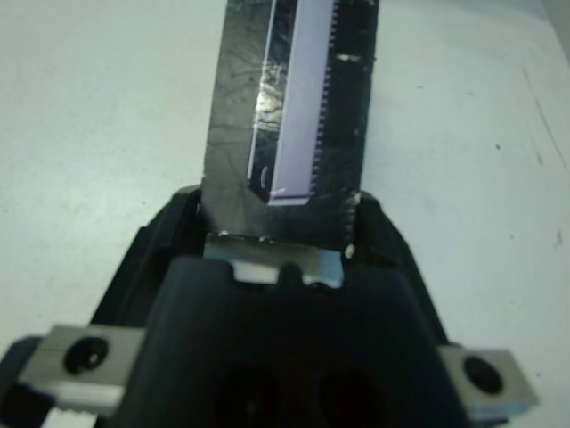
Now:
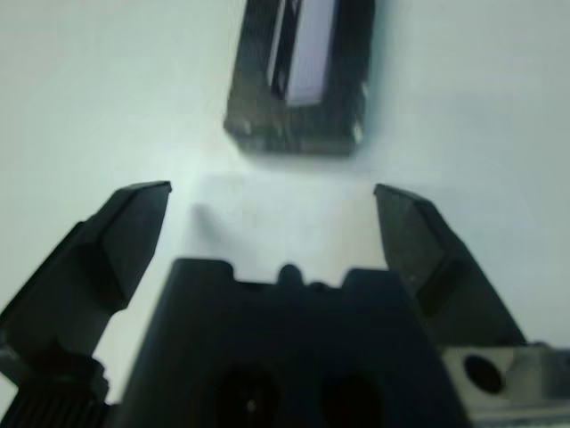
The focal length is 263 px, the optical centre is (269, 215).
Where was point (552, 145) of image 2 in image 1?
[482, 227]
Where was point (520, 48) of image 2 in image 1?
[448, 141]
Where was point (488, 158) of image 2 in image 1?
[439, 241]
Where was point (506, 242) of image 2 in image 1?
[464, 320]
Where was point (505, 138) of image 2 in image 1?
[448, 222]
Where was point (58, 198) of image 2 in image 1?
out of view
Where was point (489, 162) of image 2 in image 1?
[440, 245]
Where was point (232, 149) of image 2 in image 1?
hidden
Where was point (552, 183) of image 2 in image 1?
[487, 261]
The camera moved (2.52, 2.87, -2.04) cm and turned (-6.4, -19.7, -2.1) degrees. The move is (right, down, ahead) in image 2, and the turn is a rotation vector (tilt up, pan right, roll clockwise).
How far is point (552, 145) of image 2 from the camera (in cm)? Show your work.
Match in image 1: (482, 227)
Lens distortion: too large to triangulate
Depth by eye ≈ 11.0 cm
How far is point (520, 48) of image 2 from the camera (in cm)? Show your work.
Match in image 1: (448, 141)
Lens distortion: too large to triangulate
Depth by eye ≈ 12.0 cm
